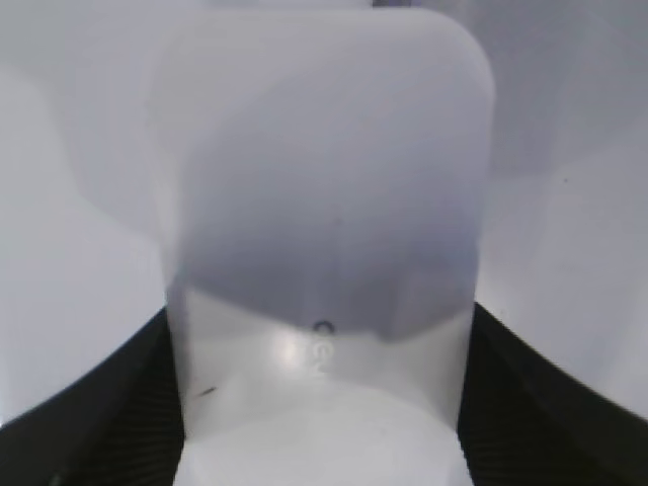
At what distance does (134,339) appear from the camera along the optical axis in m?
0.096

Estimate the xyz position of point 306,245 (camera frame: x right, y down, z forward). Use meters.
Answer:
(-0.004, 0.004, 0.092)

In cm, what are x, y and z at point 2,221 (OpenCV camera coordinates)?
(-13.0, -0.1, 20.1)

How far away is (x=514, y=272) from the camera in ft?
0.768

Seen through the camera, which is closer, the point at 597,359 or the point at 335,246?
the point at 335,246

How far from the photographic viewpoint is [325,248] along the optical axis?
0.093 metres

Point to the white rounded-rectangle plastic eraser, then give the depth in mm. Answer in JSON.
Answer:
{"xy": [325, 244], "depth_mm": 92}

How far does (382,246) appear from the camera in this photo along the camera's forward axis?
93 mm

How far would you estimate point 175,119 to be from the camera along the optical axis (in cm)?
8.6

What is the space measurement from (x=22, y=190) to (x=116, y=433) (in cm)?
16.1

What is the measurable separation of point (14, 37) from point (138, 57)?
0.044 m

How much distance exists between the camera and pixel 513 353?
3.55 inches

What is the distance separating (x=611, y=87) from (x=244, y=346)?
20.0cm

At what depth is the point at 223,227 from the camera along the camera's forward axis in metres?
0.091

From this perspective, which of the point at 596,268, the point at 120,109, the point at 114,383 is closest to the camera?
the point at 114,383

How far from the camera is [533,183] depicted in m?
0.223

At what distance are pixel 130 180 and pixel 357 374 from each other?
140 millimetres

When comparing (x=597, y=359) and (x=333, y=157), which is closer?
(x=333, y=157)
